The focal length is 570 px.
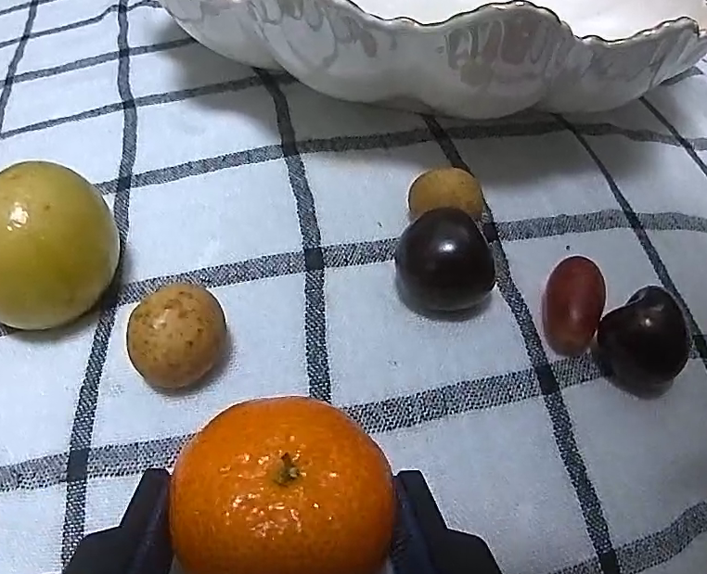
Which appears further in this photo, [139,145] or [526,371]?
[139,145]

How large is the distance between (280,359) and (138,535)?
2.79 inches

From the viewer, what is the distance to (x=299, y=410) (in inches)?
4.27

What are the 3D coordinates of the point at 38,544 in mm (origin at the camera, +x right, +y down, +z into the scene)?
(-75, 62, 111)

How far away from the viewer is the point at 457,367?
0.15m

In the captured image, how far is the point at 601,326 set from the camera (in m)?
0.15

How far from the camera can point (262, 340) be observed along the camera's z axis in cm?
15.4

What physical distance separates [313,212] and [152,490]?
0.361 ft

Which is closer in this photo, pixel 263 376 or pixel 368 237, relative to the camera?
pixel 263 376

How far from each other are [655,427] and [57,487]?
0.533 ft

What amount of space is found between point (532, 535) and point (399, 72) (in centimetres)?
13.8

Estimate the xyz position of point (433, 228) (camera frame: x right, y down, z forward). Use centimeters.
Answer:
(2.2, -1.6, 15.3)

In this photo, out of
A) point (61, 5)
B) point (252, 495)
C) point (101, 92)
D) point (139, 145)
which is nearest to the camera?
point (252, 495)

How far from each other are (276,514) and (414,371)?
6.8 centimetres

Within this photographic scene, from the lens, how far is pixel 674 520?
12.5cm

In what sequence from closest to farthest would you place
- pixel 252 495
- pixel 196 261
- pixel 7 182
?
pixel 252 495 < pixel 7 182 < pixel 196 261

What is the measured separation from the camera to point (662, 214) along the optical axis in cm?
19.6

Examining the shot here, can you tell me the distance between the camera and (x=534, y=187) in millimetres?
200

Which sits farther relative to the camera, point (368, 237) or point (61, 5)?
point (61, 5)

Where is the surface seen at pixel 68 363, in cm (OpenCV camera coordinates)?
(-8.0, 2.1, 14.5)

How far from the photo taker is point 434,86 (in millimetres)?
176

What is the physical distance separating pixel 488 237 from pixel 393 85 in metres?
0.06

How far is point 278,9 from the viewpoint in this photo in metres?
0.15
